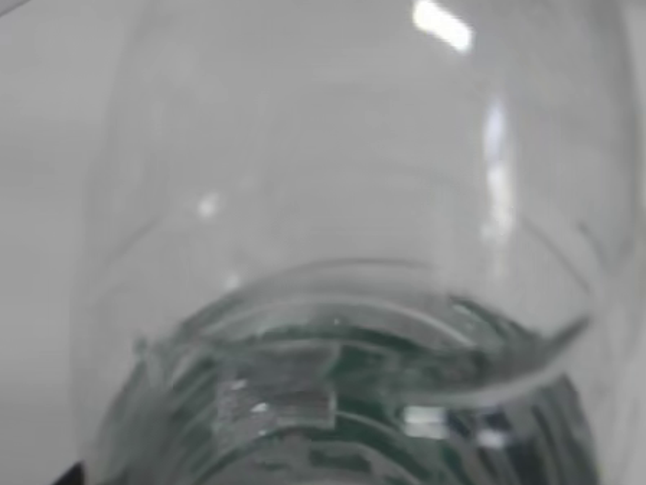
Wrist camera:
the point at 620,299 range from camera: 246 millimetres
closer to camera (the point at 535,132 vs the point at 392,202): The point at 392,202
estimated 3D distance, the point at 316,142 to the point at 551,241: 124 millimetres
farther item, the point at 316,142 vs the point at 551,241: The point at 316,142
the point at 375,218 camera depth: 290 millimetres
